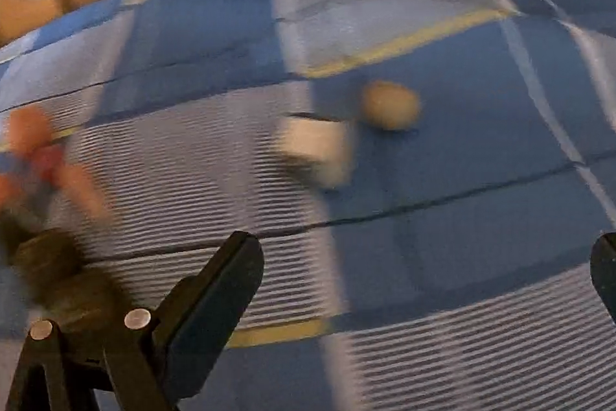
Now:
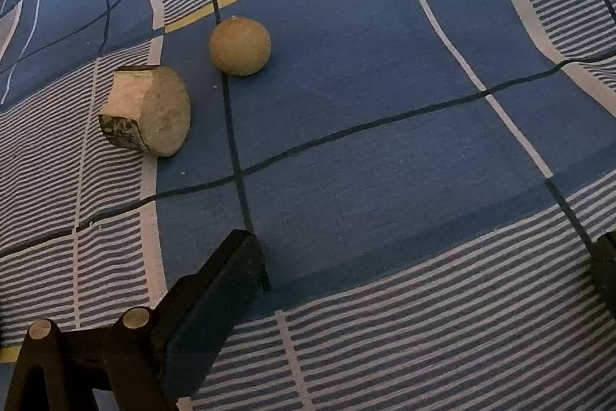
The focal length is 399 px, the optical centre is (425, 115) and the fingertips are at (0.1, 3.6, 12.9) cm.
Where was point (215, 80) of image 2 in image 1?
[367, 132]
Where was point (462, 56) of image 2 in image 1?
[560, 133]
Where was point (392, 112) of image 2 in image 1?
[513, 174]
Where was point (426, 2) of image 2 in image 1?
[534, 85]
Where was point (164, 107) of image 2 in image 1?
[340, 153]
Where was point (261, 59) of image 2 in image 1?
[411, 121]
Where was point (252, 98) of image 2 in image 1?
[403, 151]
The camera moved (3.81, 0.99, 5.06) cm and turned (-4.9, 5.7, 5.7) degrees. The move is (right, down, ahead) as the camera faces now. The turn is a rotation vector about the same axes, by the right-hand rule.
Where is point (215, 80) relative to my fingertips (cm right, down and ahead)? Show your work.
In image 1: (367, 132)
Lens distortion: too large to triangulate
Depth by eye ≈ 15.5 cm
Right of the camera ≈ -9.1 cm
Down from the camera ≈ -1.5 cm
Offset = (right, down, depth) - fingertips = (-9.1, -1.5, 15.5) - (0.1, 3.6, 12.9) = (-9.2, -5.1, 2.6) cm
Between the fingers? no
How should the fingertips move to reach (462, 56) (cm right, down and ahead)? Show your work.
In image 1: (560, 133)
Lens distortion: too large to triangulate
Depth by eye ≈ 16.6 cm
Right of the camera = (x - centre x) × depth / focal length = (462 - 425) × 16.6 / 399 = 1.5 cm
Down from the camera = (y - centre y) × depth / focal length = (56 - 115) × 16.6 / 399 = -2.5 cm
Offset = (right, down, depth) - fingertips = (1.5, -2.5, 16.6) - (0.1, 3.6, 12.9) = (1.4, -6.1, 3.7) cm
Between the fingers? no
